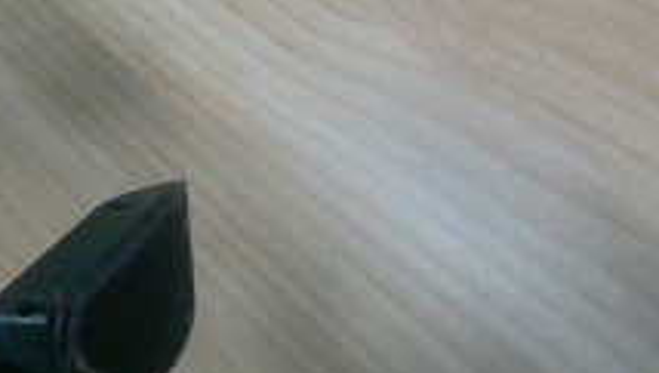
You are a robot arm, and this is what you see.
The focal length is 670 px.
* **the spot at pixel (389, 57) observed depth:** 18 cm
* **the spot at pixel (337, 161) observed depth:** 17 cm
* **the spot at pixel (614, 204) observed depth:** 15 cm
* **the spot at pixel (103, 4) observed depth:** 21 cm
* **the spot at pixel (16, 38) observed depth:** 21 cm
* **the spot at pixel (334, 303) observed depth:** 15 cm
